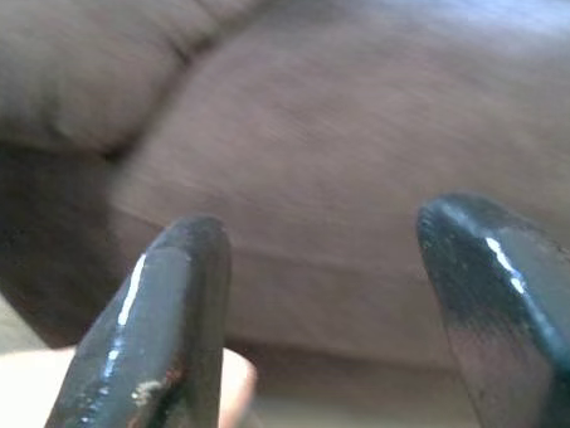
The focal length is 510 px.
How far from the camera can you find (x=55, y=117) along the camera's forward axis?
1.171ft

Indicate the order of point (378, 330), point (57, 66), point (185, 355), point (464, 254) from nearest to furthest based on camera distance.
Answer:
1. point (185, 355)
2. point (464, 254)
3. point (57, 66)
4. point (378, 330)

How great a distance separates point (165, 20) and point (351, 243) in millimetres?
266

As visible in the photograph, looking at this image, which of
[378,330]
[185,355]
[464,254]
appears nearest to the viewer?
[185,355]

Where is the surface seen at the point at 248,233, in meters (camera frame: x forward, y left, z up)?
(0.388, 0.029, -0.015)

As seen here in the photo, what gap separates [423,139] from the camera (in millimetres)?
368

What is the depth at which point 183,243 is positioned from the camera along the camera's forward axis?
0.244 feet

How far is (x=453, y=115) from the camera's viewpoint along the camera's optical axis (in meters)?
0.373

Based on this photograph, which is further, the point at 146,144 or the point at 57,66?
the point at 146,144

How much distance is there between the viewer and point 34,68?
344mm

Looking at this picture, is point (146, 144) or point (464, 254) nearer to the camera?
point (464, 254)

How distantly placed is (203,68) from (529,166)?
0.297 meters

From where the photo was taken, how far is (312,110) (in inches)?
15.76

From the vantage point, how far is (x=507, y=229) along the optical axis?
75 mm

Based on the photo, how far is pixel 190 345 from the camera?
60mm

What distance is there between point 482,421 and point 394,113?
1.066ft

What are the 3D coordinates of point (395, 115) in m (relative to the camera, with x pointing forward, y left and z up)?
(0.382, -0.081, 0.073)

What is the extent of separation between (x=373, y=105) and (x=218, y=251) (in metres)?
0.330

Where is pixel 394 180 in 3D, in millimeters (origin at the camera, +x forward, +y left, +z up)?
(363, -76, 24)

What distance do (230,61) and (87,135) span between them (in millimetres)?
166

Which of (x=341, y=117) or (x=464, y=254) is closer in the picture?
(x=464, y=254)

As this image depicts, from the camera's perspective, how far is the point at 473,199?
0.297 ft

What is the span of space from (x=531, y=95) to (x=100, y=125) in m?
0.316
